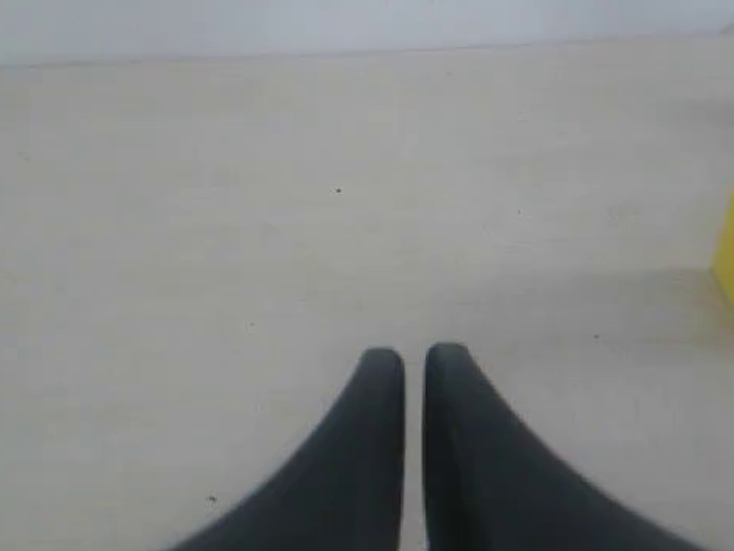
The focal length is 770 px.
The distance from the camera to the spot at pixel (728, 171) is 49.1 cm.
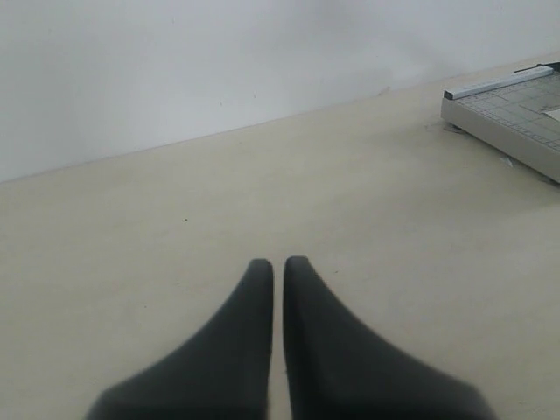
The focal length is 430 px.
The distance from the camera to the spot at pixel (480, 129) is 54.0 cm.
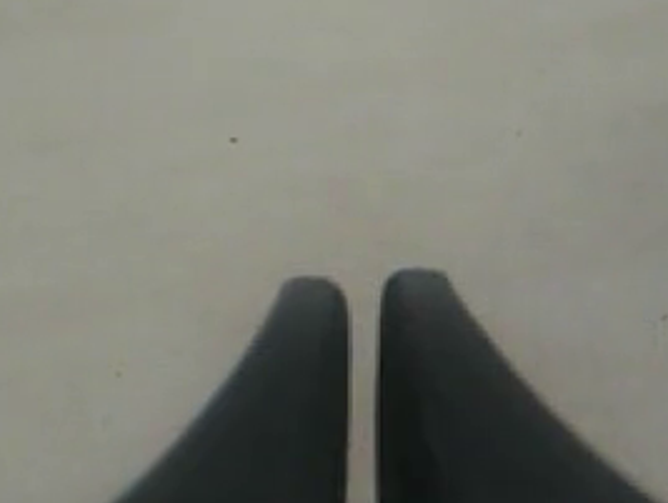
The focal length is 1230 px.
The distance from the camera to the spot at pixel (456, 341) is 10.1 cm.
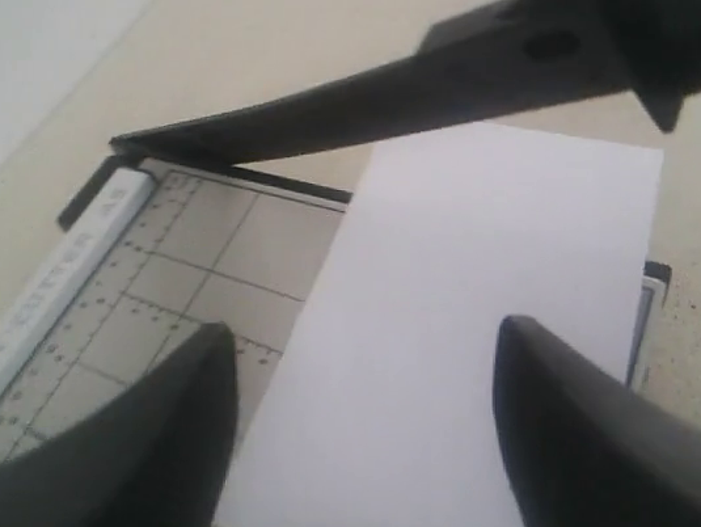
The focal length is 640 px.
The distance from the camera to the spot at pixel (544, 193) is 23.3 cm.
